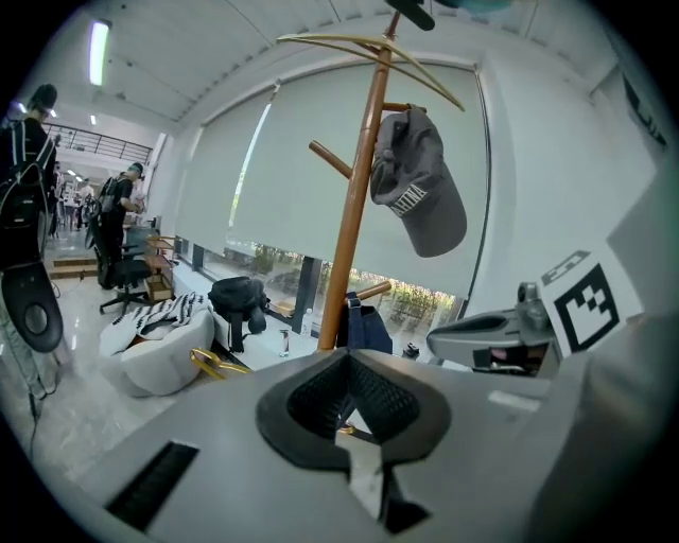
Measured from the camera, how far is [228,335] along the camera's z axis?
902 mm

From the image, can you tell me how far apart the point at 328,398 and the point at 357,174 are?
0.921 feet

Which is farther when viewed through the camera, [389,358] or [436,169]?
[436,169]

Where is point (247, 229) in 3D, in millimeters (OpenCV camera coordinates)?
(-729, -311, 1119)

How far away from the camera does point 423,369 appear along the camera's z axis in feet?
0.221

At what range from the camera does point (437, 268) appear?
0.706m

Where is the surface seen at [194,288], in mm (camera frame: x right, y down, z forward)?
(-1445, 190, 1243)

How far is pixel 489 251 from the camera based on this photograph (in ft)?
1.907

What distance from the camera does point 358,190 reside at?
24.0 centimetres

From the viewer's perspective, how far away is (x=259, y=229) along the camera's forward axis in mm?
1072

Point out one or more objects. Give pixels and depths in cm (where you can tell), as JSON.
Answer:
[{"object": "wheeled office chair", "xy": [127, 278]}, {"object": "roller blind", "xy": [276, 180], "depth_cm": 101.0}]

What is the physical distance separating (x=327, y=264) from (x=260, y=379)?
3.348ft

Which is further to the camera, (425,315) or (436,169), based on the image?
(425,315)

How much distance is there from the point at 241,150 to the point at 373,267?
5.353 feet

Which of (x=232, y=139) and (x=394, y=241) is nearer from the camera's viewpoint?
(x=394, y=241)

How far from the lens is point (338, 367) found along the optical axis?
9.1cm

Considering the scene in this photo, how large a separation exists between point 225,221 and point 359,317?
1.537 meters

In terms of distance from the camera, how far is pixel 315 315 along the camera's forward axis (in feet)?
3.756
